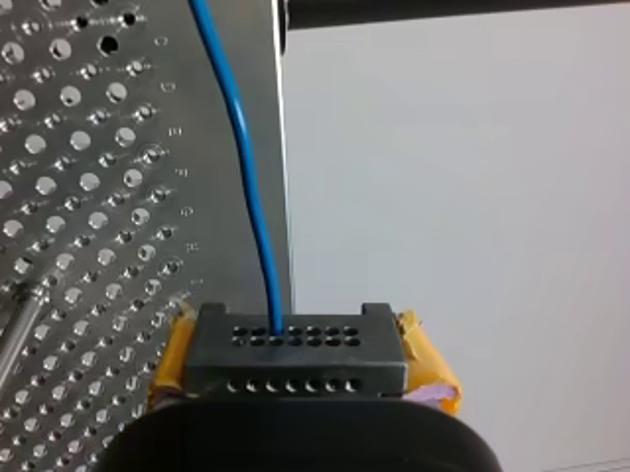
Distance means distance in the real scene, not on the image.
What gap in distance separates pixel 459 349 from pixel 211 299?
907 millimetres

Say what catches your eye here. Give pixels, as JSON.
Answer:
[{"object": "cable", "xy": [251, 177]}]

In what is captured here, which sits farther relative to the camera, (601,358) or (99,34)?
(601,358)

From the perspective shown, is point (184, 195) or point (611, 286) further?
point (611, 286)

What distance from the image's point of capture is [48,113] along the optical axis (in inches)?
10.25

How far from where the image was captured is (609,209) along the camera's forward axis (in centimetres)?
81.2

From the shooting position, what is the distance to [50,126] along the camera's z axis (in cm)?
26.2

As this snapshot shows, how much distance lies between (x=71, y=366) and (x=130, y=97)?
0.496ft

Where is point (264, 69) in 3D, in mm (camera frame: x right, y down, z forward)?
(-23, -75, 267)

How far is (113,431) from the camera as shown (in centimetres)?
33.7

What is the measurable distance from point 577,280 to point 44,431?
2.853 feet

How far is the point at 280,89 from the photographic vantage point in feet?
0.900

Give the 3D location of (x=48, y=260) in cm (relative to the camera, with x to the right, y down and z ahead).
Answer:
(-13.2, 1.2, 28.8)

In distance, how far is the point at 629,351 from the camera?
1.220 meters

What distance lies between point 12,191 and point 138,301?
3.21 inches

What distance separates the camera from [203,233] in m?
0.295

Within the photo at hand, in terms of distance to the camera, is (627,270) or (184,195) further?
(627,270)

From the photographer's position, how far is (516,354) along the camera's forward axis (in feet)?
3.844
